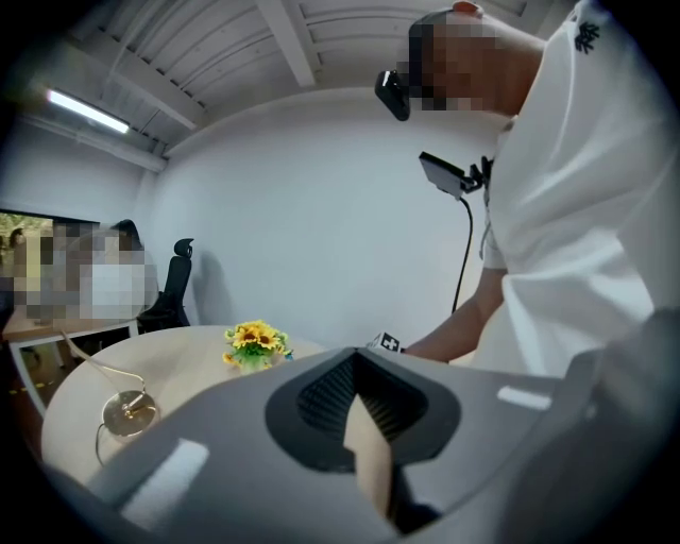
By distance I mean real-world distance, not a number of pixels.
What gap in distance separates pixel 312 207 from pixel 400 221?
591 millimetres

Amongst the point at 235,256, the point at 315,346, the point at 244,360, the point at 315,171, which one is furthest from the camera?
the point at 235,256

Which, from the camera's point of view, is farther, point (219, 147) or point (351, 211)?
point (219, 147)

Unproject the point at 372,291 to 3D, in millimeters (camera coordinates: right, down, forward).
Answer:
(193, 143, 999)

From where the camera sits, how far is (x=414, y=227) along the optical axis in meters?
0.928

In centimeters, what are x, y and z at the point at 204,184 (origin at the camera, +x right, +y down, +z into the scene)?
(-154.6, -95.7, 134.9)

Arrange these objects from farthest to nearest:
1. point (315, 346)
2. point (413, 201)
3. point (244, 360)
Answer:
point (413, 201) → point (315, 346) → point (244, 360)

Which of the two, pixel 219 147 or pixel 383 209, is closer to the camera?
pixel 383 209

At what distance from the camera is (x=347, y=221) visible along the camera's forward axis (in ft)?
3.335

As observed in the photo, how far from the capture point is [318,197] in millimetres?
1053

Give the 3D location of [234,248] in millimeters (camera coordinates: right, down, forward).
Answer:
(-938, -184, 1239)

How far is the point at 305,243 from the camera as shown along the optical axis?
1085 millimetres

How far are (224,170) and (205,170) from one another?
419mm

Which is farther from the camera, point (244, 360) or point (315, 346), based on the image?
point (315, 346)

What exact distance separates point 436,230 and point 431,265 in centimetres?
22.1

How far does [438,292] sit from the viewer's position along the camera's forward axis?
2.988ft

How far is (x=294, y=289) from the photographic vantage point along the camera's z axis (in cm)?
111.4

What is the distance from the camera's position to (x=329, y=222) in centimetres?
104.3

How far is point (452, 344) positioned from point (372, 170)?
3.483 feet

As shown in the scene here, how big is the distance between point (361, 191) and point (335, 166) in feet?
0.932

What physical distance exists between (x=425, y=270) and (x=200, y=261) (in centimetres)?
204.4

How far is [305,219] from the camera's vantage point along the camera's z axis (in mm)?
1080

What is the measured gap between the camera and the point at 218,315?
130.6 centimetres
